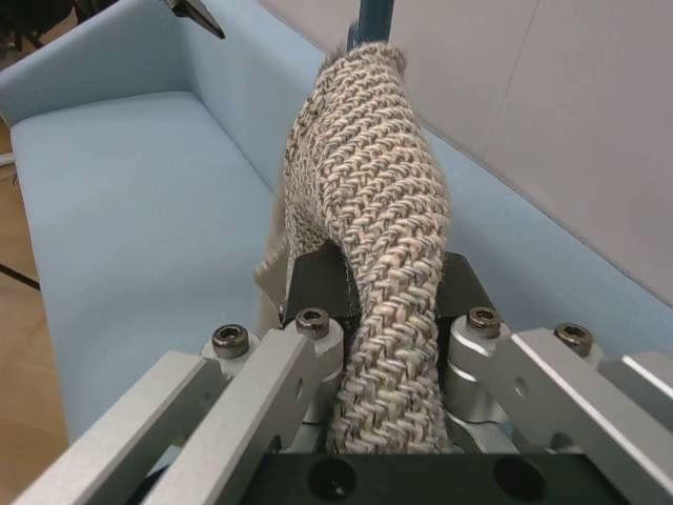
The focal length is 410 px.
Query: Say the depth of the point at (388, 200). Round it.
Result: Somewhere near 14 cm.
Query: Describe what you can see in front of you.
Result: A piece of chunky woven or knitted fabric in beige and grey runs between the metal arms of a gripper. Behind it is a light blue sofa against a plain pale wall, with some brown floor showing at the left.
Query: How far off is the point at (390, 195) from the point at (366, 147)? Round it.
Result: It's about 2 cm.
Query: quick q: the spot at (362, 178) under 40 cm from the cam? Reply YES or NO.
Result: YES.
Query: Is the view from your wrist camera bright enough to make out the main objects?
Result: Yes, it's well lit.
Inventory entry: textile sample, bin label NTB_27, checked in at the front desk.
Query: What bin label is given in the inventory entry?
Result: NTB_27
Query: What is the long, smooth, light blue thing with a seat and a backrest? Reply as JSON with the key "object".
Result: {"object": "sofa"}
